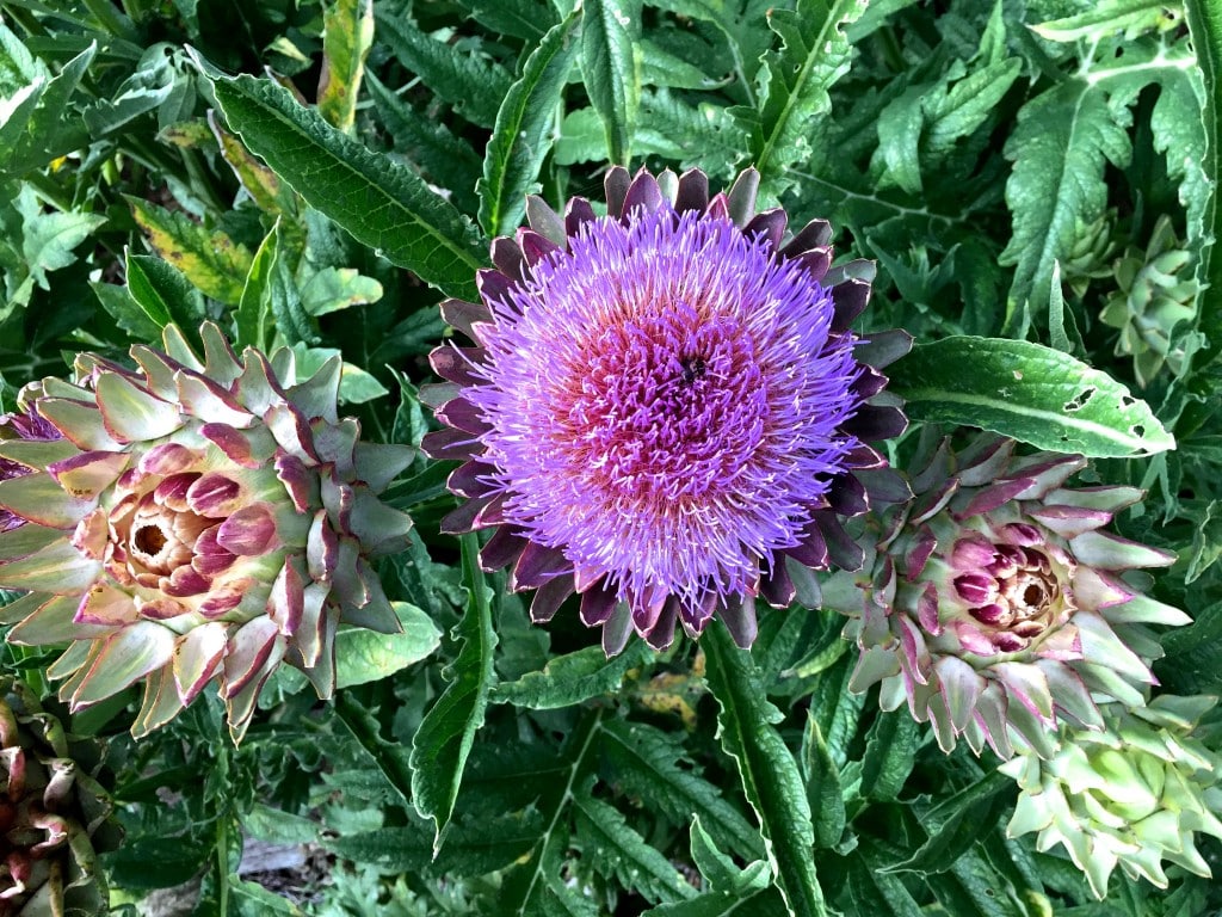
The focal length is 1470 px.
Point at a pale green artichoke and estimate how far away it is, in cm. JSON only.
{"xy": [1000, 598], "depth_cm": 46.0}
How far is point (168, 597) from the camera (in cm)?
44.6
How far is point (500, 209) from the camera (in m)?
0.526
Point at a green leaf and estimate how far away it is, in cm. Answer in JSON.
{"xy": [455, 706], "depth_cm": 48.4}
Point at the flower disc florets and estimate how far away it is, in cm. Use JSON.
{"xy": [662, 405], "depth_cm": 47.0}
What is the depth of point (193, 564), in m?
0.439
